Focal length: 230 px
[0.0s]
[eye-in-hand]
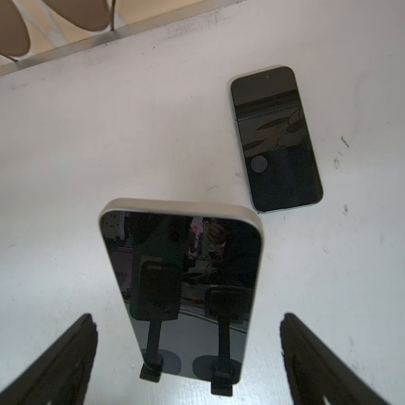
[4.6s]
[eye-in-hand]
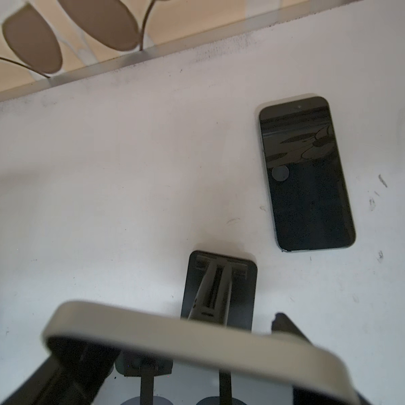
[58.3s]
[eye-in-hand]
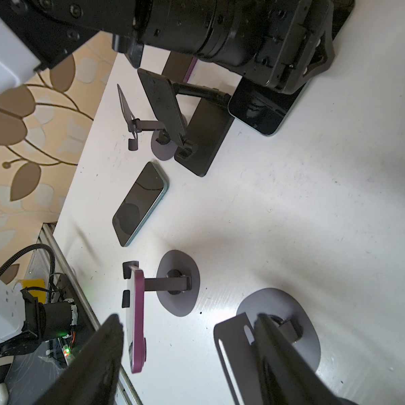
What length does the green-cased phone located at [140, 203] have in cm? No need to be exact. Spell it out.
fifteen centimetres

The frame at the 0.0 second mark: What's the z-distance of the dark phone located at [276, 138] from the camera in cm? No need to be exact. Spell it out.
twenty-five centimetres

